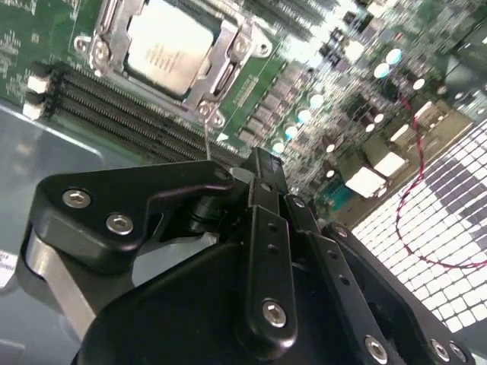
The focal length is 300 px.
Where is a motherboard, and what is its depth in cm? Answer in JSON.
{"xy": [322, 83], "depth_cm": 19.4}
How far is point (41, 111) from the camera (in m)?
0.19
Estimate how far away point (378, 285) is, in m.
0.10
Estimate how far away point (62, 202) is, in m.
0.07
